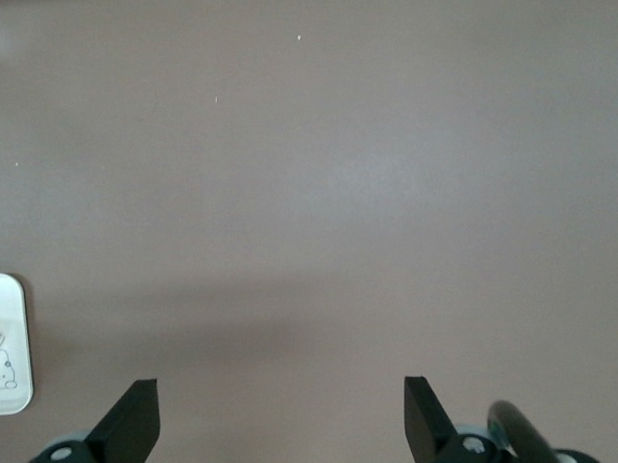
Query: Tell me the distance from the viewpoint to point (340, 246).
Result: About 63.7 centimetres.
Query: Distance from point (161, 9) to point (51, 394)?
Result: About 62.5 centimetres.
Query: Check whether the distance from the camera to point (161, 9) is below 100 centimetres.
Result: Yes.
